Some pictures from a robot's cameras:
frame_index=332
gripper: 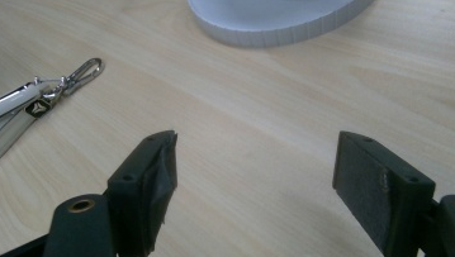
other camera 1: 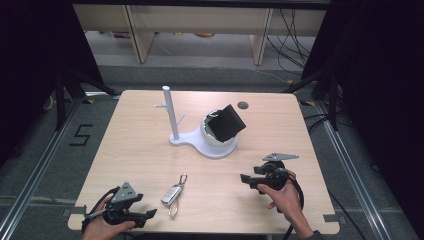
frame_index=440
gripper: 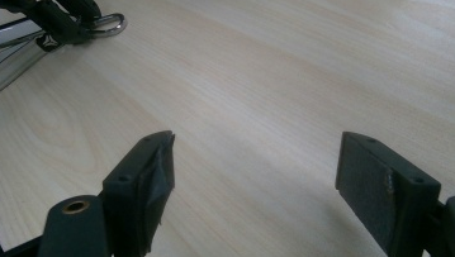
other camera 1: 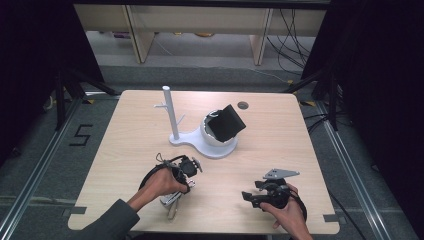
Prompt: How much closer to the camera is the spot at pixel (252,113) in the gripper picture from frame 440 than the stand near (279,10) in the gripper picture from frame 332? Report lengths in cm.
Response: 4.6 centimetres

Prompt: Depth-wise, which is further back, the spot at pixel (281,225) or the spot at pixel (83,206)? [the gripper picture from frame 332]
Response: the spot at pixel (281,225)

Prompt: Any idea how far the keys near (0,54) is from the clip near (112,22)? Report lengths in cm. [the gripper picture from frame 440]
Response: 9.2 centimetres

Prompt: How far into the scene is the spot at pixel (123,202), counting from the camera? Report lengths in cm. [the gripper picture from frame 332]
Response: 6.7 centimetres

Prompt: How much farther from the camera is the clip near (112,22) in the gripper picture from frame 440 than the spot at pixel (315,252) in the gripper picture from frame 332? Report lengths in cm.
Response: 9.8 centimetres

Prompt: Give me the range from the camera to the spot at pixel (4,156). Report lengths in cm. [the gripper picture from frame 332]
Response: 23.5 centimetres

